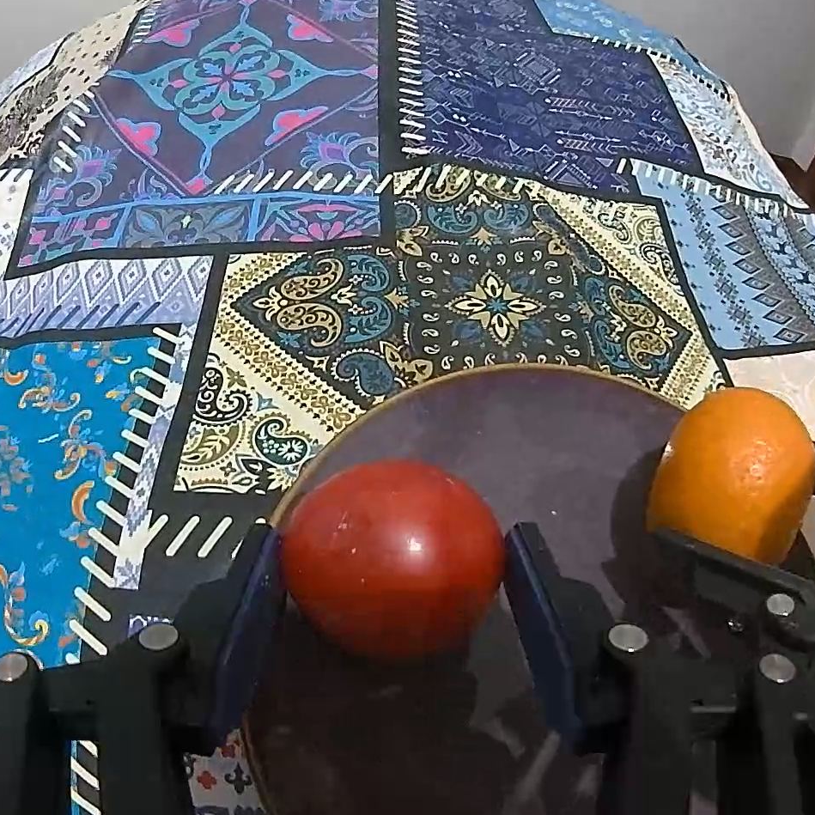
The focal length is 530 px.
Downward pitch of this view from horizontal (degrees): 59°
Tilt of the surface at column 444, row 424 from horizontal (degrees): 5°
